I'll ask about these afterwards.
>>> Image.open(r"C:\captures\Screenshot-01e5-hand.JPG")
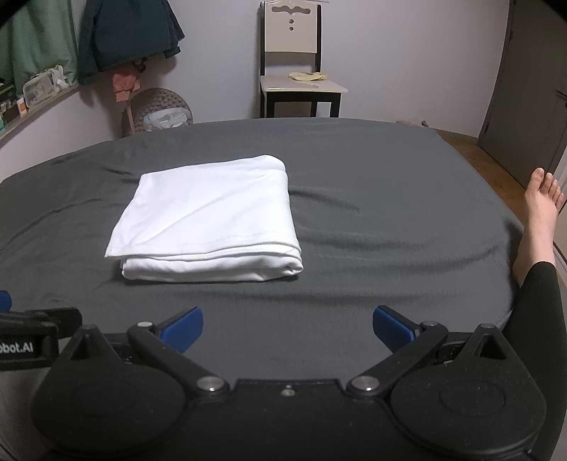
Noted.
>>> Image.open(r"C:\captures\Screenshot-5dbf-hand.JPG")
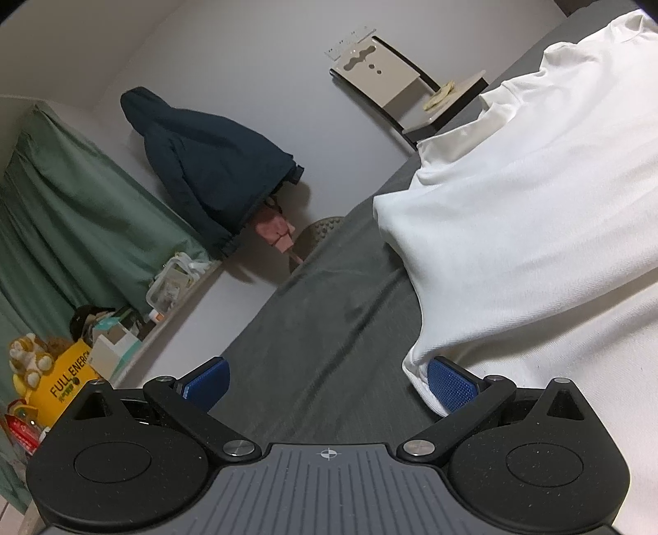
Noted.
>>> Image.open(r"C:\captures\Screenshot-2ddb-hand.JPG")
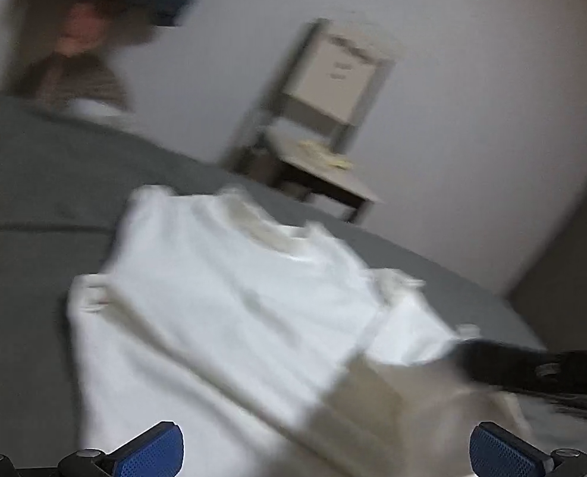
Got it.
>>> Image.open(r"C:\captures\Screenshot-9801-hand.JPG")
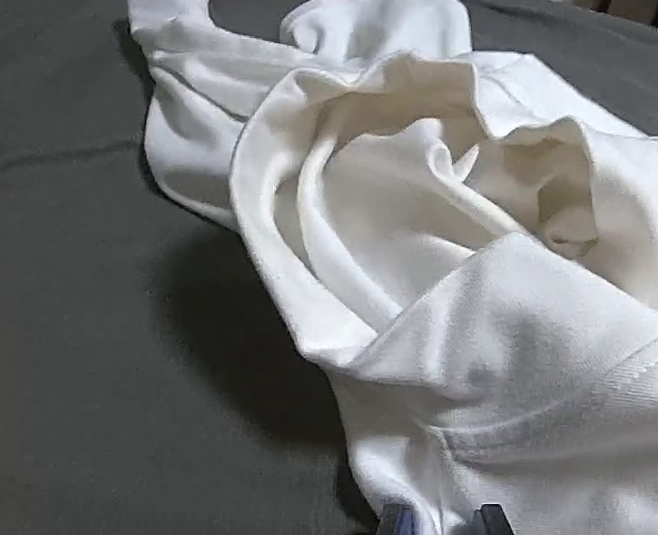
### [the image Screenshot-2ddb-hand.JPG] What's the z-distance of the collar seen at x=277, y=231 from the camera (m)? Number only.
0.548

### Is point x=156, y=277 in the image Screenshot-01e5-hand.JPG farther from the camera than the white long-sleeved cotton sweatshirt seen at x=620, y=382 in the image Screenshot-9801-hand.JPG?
yep

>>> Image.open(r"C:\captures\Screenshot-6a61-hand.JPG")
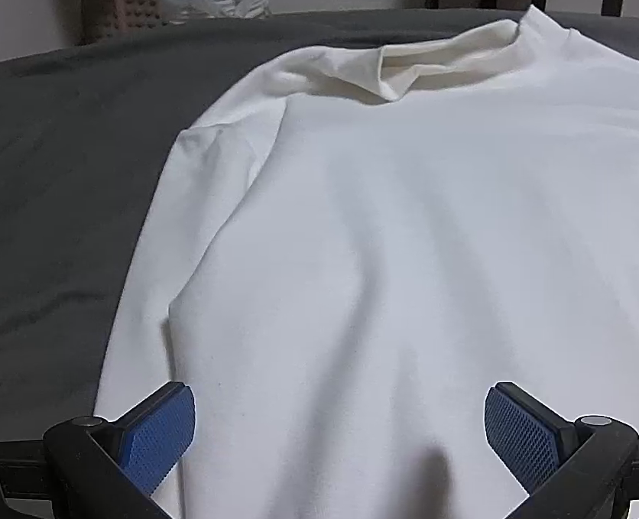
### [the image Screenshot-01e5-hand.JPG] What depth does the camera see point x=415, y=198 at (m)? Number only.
0.428

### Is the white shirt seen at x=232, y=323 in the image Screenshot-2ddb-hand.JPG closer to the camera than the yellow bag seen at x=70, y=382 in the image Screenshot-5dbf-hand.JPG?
yep

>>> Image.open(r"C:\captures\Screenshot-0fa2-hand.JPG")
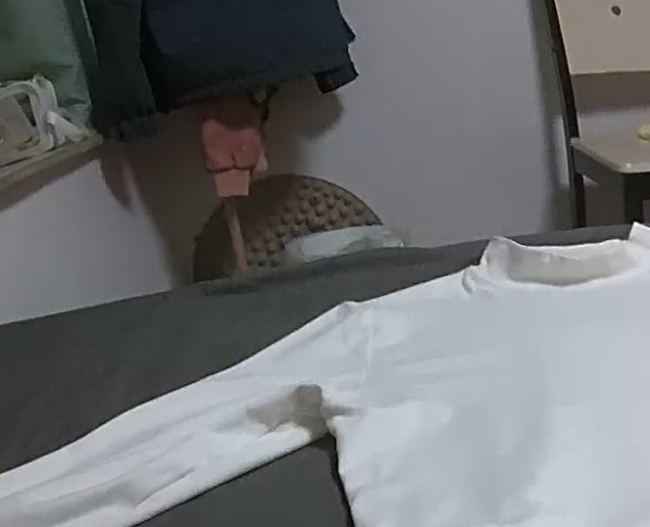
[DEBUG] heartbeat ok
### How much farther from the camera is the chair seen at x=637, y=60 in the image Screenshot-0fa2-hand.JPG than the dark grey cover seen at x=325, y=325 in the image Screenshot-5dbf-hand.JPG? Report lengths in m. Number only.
1.345

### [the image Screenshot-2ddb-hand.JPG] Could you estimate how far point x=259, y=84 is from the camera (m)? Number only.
1.745

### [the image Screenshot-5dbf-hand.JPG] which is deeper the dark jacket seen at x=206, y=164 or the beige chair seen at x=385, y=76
beige chair

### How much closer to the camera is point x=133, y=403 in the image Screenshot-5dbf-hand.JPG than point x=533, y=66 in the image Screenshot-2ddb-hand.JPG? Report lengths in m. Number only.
1.894

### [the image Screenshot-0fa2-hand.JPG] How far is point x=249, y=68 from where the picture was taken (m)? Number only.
1.408

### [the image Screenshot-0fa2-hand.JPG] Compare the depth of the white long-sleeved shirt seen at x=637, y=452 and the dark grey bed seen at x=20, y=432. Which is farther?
dark grey bed

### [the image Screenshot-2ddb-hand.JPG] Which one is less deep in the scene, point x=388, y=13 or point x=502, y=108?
point x=388, y=13

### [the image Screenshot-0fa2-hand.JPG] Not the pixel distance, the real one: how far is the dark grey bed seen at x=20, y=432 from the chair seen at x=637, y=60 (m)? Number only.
1.672

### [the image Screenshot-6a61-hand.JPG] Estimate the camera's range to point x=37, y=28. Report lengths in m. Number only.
1.175

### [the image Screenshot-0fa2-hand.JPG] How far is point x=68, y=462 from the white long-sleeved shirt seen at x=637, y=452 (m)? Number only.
0.341

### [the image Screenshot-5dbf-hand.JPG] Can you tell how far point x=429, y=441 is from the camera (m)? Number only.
0.064

